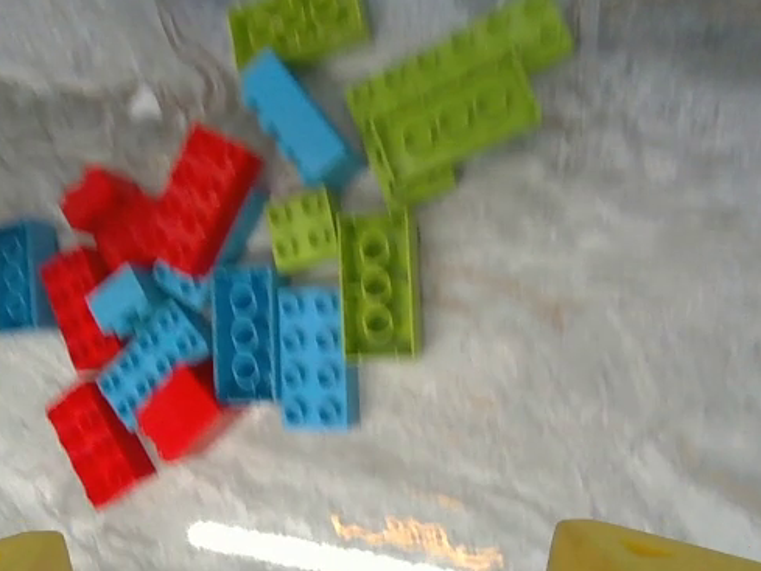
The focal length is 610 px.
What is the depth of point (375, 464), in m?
0.28
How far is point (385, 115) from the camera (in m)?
0.27
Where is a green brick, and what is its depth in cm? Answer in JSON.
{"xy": [305, 21], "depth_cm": 28.0}
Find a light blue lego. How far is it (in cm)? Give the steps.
Location: (291, 117)
Edges: (247, 66), (346, 186)
Apparent span = √((346 − 247)² + (186 − 66)²) = 156 px
True span ≈ 7.1 cm
Depth = focal length × true span / apparent span = 610 × 7.1 / 156 = 27.8 cm
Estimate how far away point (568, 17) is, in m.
0.26
